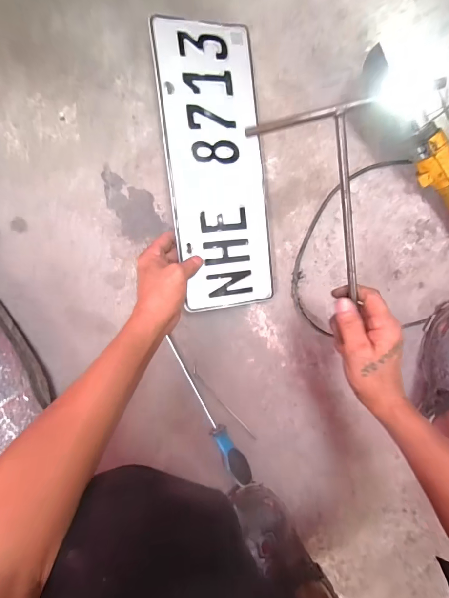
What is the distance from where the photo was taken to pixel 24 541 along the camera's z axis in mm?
223

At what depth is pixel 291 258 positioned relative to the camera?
18.88 inches

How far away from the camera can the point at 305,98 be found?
17.57 inches

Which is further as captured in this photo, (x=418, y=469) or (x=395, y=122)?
(x=395, y=122)

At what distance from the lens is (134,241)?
1.535 ft

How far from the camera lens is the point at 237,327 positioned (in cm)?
49.4

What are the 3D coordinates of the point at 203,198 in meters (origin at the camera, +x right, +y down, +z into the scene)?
(-0.029, -0.140, 0.426)

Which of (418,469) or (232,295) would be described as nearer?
(418,469)

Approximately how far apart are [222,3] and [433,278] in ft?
1.64

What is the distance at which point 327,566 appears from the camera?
0.57m

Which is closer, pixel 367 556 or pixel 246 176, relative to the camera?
pixel 246 176

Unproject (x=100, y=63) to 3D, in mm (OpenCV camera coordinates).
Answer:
(-172, -327, 426)

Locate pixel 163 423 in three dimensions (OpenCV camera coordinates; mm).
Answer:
(-101, 206, 509)

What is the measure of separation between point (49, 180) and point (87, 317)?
0.21 metres

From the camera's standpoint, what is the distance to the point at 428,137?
0.41 m

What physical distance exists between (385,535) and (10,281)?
77.0 centimetres

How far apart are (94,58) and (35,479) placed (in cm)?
51.0

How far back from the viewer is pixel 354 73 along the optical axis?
0.44 meters

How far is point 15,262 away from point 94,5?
1.211 feet

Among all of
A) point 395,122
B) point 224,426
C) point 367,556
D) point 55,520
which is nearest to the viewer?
point 55,520

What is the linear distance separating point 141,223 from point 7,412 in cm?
37.1

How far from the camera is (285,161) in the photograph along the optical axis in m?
0.46

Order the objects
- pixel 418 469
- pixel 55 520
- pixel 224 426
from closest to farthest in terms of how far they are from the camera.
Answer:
pixel 55 520 < pixel 418 469 < pixel 224 426
